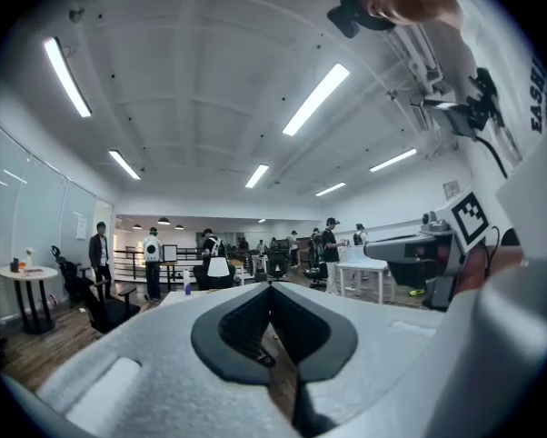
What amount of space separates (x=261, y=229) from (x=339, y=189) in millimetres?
3738

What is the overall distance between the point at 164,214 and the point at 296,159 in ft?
14.117

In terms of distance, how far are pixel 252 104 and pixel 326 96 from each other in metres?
1.499

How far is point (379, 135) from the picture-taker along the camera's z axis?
254.1 centimetres

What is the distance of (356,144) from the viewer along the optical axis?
2952 millimetres

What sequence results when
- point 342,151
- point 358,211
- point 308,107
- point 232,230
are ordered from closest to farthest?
point 308,107 < point 342,151 < point 358,211 < point 232,230

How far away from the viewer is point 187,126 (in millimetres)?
2423

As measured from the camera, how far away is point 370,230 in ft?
13.895

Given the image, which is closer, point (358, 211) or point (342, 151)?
point (342, 151)

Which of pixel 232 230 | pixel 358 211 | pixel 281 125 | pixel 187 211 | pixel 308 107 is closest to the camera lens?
pixel 308 107

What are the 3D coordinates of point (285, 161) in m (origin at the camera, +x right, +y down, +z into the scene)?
(0.365, -1.709, 3.869)

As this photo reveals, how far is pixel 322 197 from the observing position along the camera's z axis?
6.207m

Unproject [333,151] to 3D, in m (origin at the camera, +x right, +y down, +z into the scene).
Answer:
(1.613, -1.827, 3.326)

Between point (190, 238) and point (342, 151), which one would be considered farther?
point (190, 238)

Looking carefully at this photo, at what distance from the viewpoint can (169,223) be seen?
4.918 m

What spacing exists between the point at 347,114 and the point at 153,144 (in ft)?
15.253

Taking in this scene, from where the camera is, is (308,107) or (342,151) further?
(342,151)

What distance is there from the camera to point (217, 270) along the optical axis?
125.3 centimetres

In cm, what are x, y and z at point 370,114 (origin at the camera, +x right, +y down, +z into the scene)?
(196.6, -211.1, 202.8)

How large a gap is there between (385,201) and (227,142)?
5.066 m

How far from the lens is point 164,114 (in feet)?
6.365

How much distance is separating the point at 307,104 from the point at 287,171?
295.8 cm

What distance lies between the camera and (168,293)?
9.017 feet
